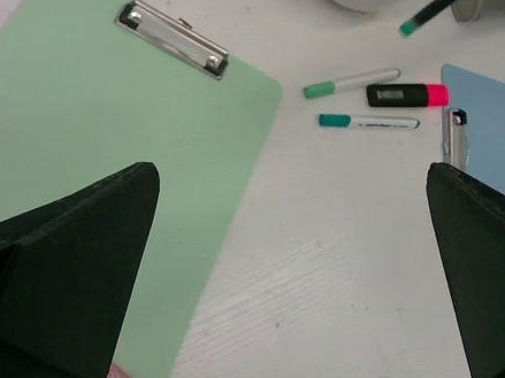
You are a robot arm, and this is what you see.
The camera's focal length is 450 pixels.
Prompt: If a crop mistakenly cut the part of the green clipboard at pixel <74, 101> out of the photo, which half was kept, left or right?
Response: Right.

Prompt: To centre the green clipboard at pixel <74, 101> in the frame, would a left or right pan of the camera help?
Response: Left.

